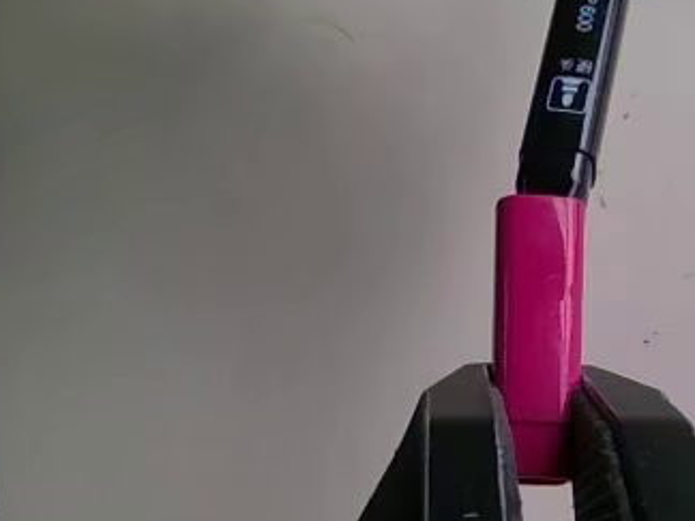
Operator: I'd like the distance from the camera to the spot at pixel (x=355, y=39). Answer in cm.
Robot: 19.9
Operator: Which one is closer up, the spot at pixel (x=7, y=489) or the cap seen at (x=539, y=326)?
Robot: cap seen at (x=539, y=326)
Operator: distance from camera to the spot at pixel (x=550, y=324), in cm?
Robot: 9.7
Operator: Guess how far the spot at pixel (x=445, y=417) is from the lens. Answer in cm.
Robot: 7.8
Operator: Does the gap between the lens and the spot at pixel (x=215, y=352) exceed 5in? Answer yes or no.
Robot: yes
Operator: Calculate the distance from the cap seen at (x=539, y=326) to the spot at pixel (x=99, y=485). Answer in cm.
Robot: 11.4
